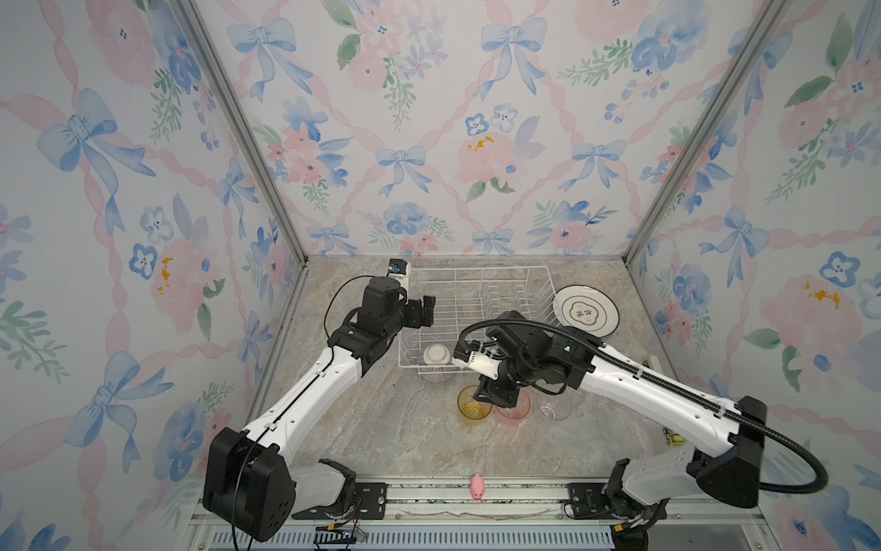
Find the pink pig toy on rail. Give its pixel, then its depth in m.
(477, 485), 0.767 m
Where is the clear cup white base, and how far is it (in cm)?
(433, 379), 89.7 cm
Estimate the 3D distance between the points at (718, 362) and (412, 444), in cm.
77.1
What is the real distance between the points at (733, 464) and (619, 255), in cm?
98.7
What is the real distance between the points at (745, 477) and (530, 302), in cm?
72.5
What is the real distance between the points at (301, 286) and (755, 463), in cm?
117.7
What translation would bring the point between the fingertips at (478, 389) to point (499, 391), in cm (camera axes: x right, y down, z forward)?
2.7, -2.4, -10.1
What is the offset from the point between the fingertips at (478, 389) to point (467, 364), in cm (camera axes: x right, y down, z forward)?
-2.9, -7.0, -8.6
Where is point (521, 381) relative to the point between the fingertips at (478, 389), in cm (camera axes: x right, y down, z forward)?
6.2, -4.9, -12.8
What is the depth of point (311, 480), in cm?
54.9
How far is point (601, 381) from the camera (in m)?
0.474
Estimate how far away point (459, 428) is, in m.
0.861
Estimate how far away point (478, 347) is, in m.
0.615
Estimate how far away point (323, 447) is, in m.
0.829
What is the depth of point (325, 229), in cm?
117.6
